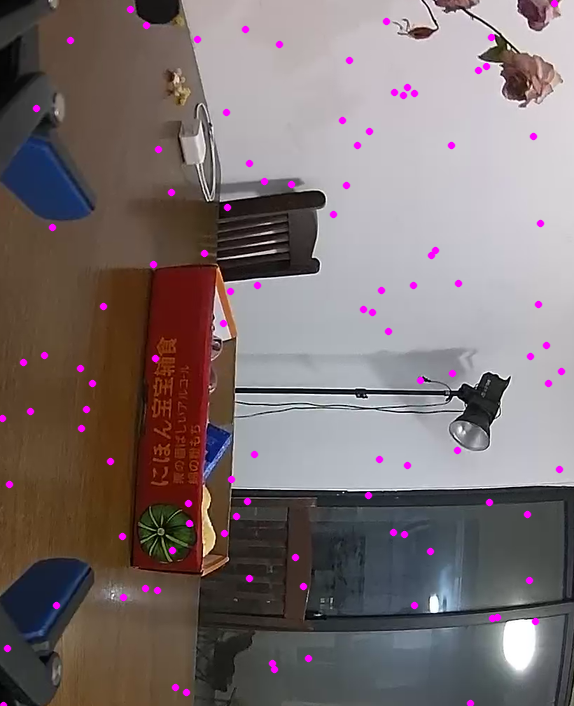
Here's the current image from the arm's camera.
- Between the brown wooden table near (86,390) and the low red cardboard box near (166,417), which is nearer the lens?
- The brown wooden table
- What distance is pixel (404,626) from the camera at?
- 2.02 m
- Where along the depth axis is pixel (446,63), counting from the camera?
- 0.82 m
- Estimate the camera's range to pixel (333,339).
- 2.17 m
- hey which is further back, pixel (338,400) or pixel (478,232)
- Pixel (338,400)
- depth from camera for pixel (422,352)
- 2.28 m
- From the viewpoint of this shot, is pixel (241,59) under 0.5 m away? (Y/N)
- N
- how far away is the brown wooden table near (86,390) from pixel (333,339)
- 1.83 m
